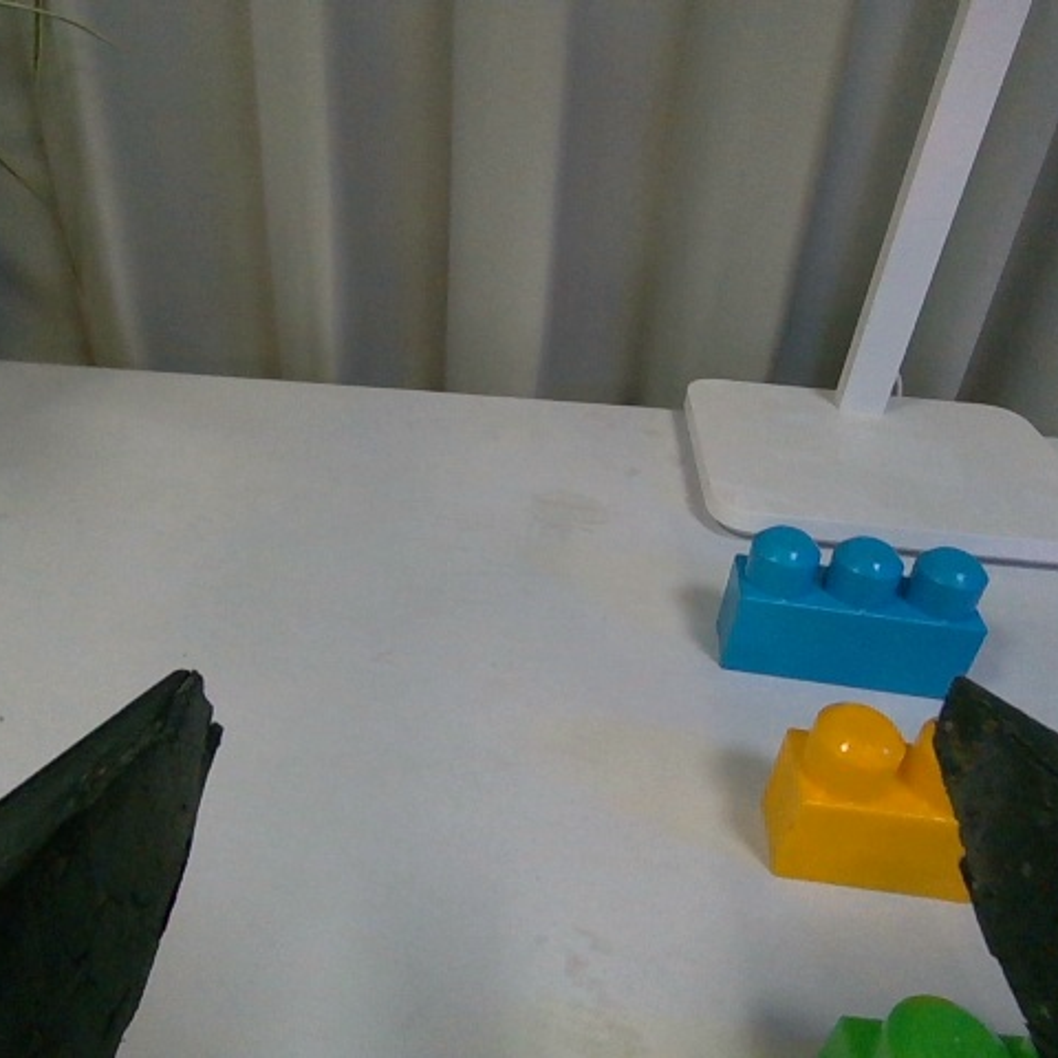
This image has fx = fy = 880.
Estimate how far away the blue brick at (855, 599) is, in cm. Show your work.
Physical size ≈ 6.2 cm
Edge pixels: (844, 684), (864, 535)
Size in the image = sqrt((864 - 844)^2 + (684 - 535)^2) = 150 px
Depth = focal length * physical size / size in the image = 880 * 6.2 / 150 = 36.4 cm
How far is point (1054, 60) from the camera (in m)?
0.498
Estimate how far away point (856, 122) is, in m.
0.535
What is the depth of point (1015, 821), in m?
0.085
